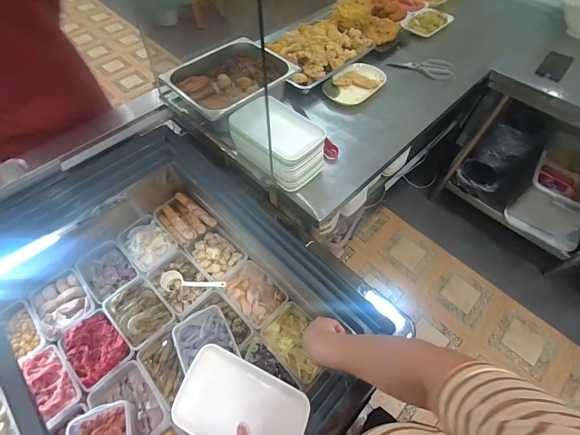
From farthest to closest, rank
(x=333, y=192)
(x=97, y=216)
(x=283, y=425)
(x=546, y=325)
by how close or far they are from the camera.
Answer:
(x=546, y=325) → (x=97, y=216) → (x=333, y=192) → (x=283, y=425)

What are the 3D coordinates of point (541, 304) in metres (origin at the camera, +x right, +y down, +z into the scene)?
(1.211, 0.416, 1.401)

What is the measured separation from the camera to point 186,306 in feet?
2.688

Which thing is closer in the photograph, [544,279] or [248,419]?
[248,419]

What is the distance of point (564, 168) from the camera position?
4.237ft

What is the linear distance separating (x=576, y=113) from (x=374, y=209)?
0.765m

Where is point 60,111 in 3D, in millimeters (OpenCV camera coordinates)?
(-678, -311, 860)

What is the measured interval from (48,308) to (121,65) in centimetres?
222.6

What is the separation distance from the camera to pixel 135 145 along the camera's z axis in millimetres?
847

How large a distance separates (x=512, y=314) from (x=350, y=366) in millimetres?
1213

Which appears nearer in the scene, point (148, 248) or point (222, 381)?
point (222, 381)

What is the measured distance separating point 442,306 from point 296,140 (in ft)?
3.604

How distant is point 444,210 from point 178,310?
4.739ft

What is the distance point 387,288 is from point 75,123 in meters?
1.374

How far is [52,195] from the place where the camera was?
2.542ft

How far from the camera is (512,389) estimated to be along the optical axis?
0.244 m

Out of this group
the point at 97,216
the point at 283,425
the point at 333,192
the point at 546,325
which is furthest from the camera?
the point at 546,325

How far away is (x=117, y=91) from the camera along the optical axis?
6.817 feet

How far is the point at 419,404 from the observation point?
1.179ft

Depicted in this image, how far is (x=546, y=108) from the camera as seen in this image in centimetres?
105.9

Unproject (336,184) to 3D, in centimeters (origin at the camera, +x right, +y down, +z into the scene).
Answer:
(12.1, -8.6, 76.5)

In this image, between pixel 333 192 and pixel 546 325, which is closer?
pixel 333 192

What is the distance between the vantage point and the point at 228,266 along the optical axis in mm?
881
